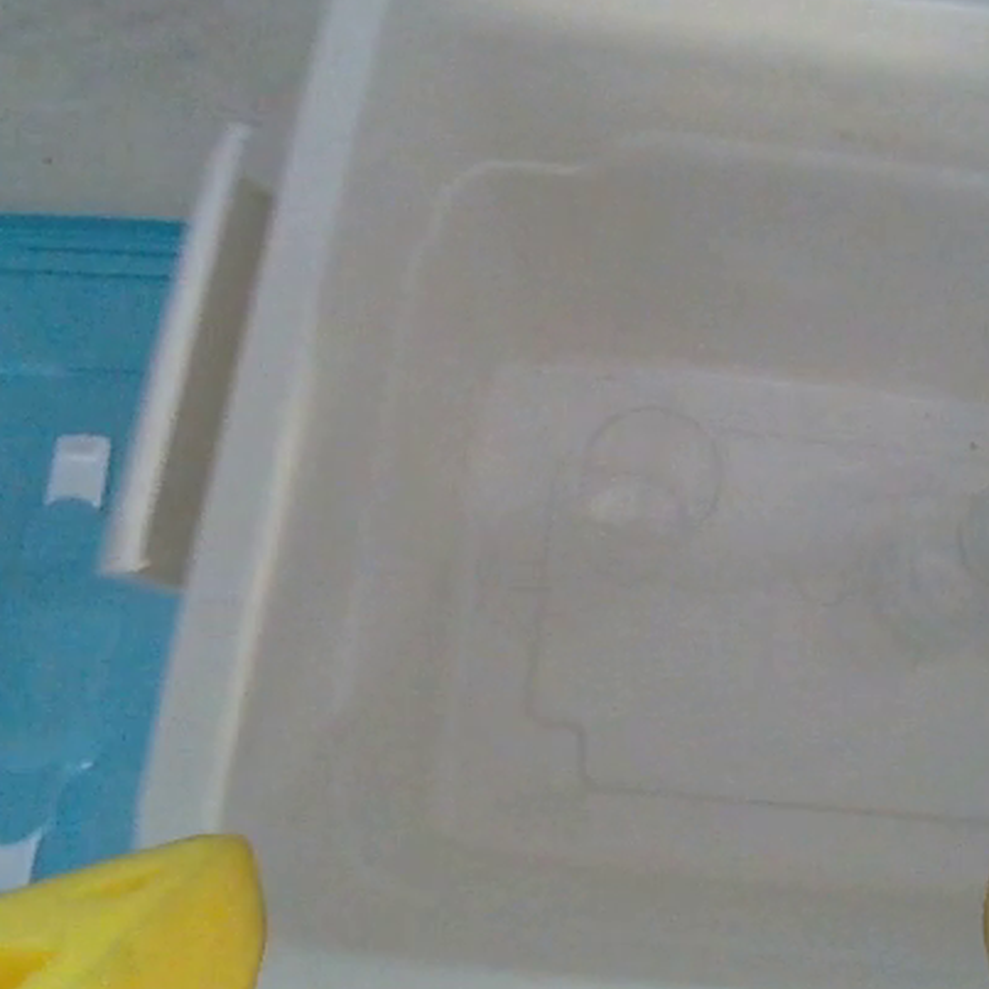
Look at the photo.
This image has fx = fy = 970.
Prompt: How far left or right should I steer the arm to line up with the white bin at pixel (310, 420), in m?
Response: 0.061 metres to the left

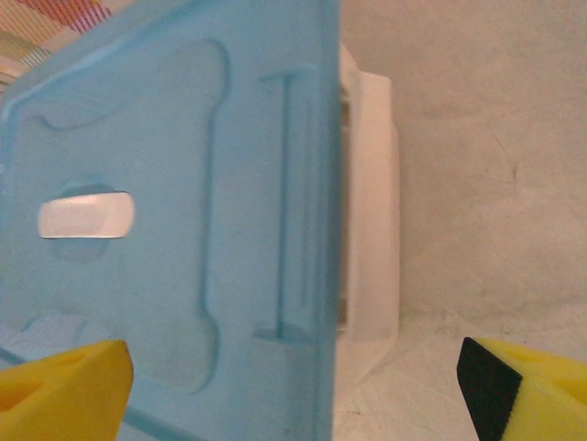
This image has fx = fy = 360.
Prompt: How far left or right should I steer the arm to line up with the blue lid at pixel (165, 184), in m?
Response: 0.062 metres to the left

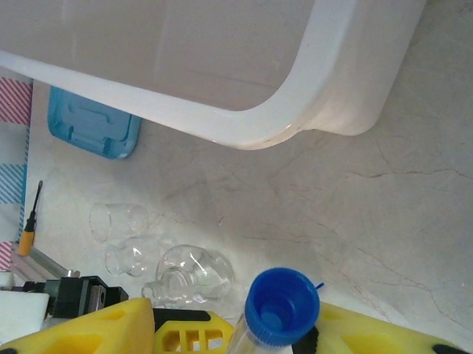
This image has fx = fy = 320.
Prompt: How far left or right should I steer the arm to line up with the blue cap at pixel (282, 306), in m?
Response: 0.013 metres to the right

